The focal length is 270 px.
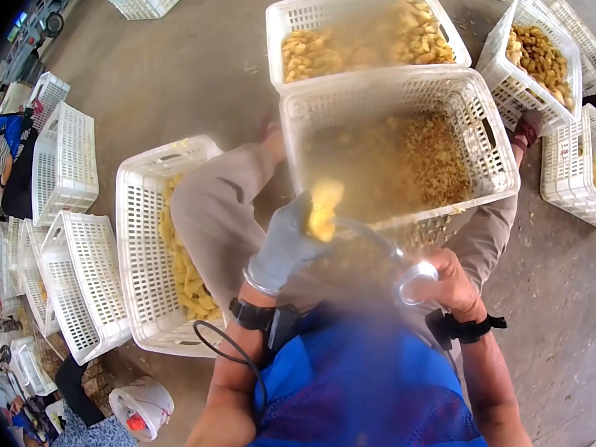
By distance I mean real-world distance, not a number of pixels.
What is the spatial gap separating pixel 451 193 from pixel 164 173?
0.887 m

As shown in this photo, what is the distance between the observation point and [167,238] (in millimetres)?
828

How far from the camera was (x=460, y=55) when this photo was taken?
513 millimetres

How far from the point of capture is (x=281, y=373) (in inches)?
11.15

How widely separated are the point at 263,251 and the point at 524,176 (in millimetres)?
967

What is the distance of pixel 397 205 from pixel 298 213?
19.62 inches

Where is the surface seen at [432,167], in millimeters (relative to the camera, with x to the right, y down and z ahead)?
(404, -179, 721)

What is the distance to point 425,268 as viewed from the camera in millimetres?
290

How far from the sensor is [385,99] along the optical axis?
63.9 cm

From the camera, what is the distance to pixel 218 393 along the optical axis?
0.319 meters

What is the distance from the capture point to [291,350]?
29.6 cm

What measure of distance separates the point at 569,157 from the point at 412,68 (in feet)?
2.228

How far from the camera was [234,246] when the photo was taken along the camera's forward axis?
0.426 metres

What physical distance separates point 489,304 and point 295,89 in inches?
35.23

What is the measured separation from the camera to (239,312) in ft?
1.121

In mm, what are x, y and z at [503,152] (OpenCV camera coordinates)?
(480, -183, 476)

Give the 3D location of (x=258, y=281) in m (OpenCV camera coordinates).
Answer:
(-0.053, 0.073, 0.335)

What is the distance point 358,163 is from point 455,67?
399 millimetres
